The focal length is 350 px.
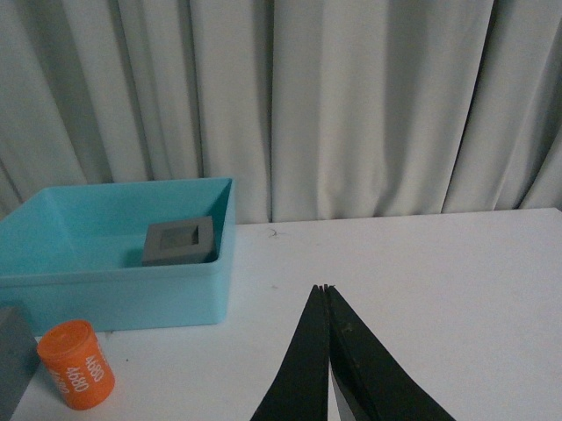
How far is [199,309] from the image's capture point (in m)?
0.421

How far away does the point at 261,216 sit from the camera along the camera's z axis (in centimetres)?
64.6

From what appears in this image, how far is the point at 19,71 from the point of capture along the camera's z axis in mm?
487

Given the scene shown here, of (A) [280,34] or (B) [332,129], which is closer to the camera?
(A) [280,34]

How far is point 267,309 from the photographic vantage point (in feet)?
1.525

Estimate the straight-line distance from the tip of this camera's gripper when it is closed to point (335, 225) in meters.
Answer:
0.543

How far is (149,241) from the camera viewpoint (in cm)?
46.1

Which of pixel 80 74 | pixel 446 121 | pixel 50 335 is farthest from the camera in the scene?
pixel 446 121

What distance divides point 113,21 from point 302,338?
0.529m

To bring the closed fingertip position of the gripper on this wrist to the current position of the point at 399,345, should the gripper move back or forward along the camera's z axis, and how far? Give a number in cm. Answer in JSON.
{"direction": "forward", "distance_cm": 31.1}

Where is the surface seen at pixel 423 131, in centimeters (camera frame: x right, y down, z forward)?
(23.2, -13.6, 56.7)

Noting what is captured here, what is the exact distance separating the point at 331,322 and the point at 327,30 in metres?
0.476

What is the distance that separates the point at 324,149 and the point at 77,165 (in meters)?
0.409

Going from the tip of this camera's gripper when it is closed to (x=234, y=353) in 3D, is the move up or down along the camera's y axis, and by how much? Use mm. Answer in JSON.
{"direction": "down", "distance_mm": 139}

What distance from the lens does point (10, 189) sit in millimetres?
592

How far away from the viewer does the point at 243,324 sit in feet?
1.454

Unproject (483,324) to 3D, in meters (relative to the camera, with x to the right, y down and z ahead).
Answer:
(0.252, 0.138, 0.433)

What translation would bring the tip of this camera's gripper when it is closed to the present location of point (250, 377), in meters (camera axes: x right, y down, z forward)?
(-0.041, 0.155, 0.278)

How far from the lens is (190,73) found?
498mm

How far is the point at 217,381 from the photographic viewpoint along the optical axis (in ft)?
1.228

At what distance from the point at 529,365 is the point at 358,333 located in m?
0.425

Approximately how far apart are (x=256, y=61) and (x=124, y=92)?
200mm

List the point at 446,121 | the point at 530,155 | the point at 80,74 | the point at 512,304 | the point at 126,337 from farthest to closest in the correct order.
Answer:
1. the point at 530,155
2. the point at 446,121
3. the point at 80,74
4. the point at 512,304
5. the point at 126,337

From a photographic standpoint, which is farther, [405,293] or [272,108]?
[272,108]

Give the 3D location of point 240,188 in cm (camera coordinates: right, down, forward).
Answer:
(-7.1, -4.6, 60.6)

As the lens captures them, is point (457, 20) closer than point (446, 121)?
Yes

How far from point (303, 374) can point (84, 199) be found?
0.621 meters
